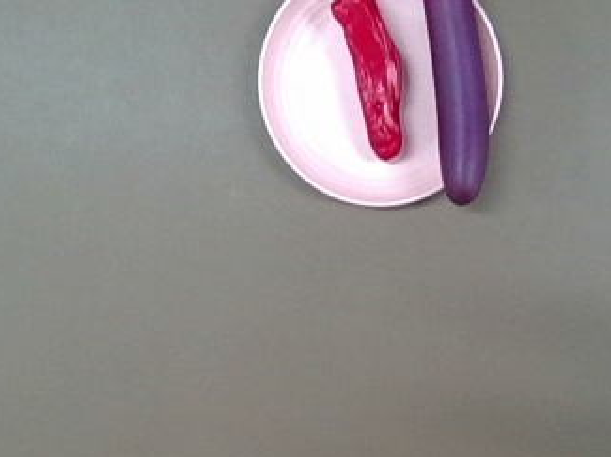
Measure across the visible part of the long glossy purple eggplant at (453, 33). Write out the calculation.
Physical size ~ 3.5 cm
Endpoints: (429, 36), (476, 31)
Size in pixels = sqrt((476 - 429)**2 + (36 - 31)**2) = 47 px
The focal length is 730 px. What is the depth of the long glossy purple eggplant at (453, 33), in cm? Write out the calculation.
Depth = focal length * physical size / size in pixels = 730 * 3.5 / 47 = 54.4 cm
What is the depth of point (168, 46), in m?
0.610
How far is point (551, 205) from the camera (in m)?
0.634
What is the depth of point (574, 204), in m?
0.634
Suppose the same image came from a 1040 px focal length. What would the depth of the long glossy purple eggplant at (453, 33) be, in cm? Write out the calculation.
Depth = focal length * physical size / size in pixels = 1040 * 3.5 / 47 = 77.4 cm
